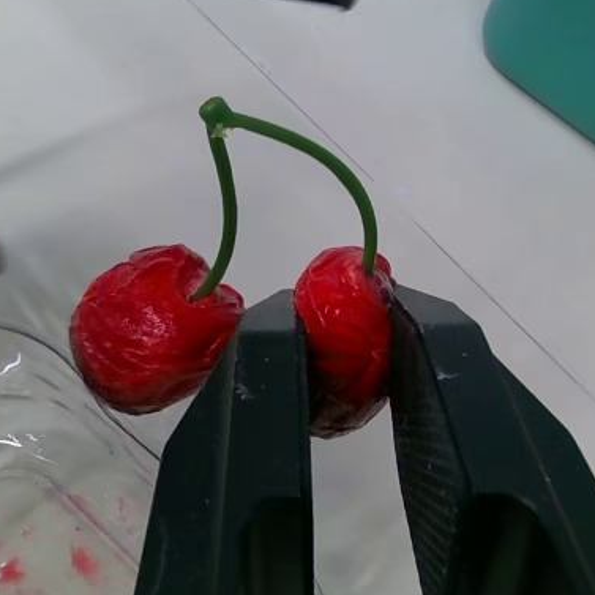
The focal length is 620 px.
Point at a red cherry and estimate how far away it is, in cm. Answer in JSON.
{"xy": [147, 344], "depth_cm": 8.8}
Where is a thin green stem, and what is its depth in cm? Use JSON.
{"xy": [217, 114], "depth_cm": 9.7}
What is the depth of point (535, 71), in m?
0.35
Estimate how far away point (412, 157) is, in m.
0.32
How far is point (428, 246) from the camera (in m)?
0.29
